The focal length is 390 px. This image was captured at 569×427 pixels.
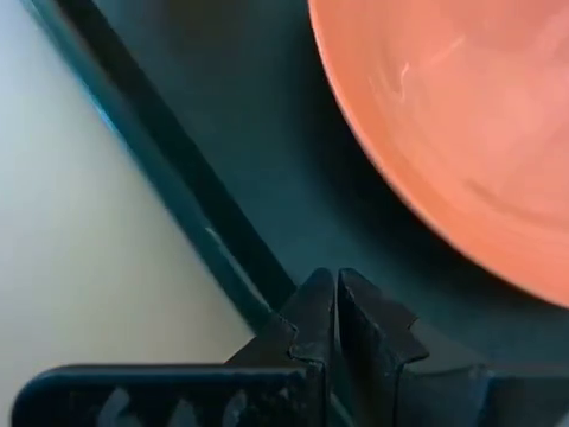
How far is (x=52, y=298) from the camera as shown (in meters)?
0.16

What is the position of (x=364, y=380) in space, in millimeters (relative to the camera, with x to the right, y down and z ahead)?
(16, 33, 76)

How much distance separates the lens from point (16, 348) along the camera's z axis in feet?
0.50

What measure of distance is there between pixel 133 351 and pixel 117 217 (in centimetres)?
5.7

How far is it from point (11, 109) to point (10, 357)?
104 millimetres

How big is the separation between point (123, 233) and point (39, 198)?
0.124 ft

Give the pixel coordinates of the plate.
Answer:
[511,119]

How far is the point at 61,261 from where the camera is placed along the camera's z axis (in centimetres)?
16.3

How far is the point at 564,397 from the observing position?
34 mm

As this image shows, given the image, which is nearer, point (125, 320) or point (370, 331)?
point (370, 331)

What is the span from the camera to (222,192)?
172mm

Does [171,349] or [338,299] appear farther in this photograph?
[171,349]

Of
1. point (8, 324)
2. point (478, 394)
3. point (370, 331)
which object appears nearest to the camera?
point (478, 394)

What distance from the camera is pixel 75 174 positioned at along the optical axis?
0.557 ft

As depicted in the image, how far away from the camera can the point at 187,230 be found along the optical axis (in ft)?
0.56

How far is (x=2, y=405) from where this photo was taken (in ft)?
0.49

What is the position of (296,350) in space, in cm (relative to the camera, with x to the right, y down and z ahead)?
(0.2, 2.2, 6.1)
